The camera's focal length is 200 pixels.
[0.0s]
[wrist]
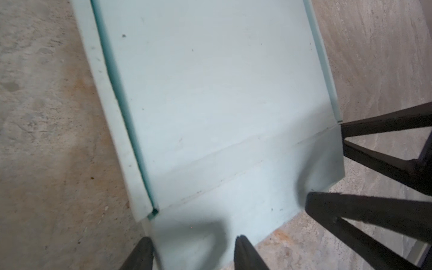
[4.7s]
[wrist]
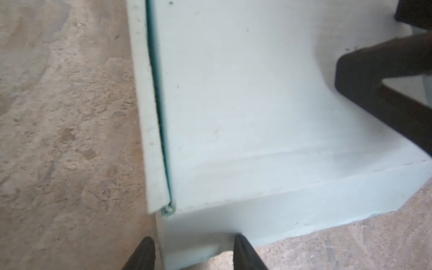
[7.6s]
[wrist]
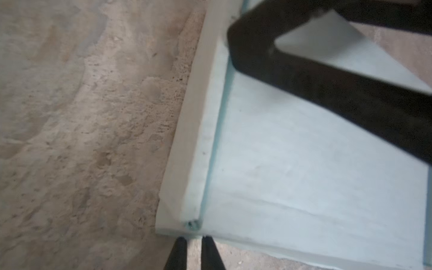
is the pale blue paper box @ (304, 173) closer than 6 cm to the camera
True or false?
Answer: false
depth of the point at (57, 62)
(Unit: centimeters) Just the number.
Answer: 8.1
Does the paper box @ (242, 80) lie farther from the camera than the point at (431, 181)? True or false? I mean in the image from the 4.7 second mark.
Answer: false
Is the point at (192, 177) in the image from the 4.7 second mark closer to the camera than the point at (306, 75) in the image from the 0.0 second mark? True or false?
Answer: true
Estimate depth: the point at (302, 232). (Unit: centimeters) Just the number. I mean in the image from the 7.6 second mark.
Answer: 9.2
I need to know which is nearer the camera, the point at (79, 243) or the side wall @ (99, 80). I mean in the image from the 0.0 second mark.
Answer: side wall @ (99, 80)
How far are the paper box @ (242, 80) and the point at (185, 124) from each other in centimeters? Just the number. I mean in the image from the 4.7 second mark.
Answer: 3.0
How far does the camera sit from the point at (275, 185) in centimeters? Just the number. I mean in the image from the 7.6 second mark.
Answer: 8.5
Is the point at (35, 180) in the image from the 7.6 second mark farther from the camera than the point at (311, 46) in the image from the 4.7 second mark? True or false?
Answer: false
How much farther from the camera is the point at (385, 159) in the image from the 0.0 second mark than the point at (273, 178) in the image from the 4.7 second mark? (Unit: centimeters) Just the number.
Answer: 8.5
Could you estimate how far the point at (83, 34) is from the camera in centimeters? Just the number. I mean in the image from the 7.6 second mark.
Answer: 8.6
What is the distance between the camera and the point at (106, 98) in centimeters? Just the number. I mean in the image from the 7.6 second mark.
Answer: 8.9
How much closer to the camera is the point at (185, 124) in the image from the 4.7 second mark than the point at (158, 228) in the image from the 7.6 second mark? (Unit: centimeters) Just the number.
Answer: 2.1
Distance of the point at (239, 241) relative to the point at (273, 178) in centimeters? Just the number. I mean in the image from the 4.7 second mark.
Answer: 3.1
